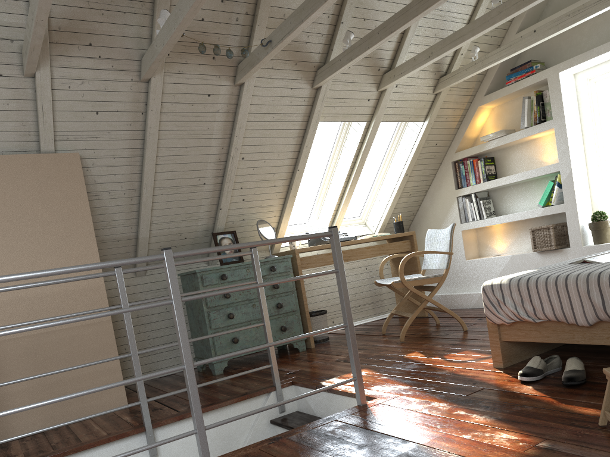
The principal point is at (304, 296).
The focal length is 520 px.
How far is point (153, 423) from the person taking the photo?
270cm

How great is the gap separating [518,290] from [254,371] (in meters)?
1.48

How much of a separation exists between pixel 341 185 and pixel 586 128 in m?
1.95

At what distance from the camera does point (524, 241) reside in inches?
183

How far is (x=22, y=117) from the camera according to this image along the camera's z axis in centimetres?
284

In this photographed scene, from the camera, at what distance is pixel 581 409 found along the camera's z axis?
1.88m

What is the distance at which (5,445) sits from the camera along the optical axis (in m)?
2.77

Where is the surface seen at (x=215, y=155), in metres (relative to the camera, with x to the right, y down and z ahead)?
(-0.62, -0.98, 3.64)

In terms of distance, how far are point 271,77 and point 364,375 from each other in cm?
202

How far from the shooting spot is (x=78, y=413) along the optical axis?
302 cm

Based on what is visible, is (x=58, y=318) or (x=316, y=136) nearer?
(x=58, y=318)

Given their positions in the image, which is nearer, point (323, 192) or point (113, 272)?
point (113, 272)

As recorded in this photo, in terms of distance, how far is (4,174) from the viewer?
9.40 ft

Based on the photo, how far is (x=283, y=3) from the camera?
10.3 feet

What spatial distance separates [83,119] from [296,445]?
2256mm

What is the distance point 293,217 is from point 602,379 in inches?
127

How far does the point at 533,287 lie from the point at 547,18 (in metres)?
2.72

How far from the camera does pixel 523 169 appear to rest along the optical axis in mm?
4538

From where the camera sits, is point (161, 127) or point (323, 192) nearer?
point (161, 127)

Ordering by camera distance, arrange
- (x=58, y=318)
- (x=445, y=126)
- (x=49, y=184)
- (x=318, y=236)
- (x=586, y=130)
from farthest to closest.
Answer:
(x=445, y=126) > (x=586, y=130) > (x=49, y=184) > (x=58, y=318) > (x=318, y=236)

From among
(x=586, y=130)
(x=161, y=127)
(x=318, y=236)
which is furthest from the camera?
(x=586, y=130)

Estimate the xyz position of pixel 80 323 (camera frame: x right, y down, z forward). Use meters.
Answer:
(-1.30, 0.16, 3.04)

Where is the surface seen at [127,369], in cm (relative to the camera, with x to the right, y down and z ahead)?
(-134, 55, 396)
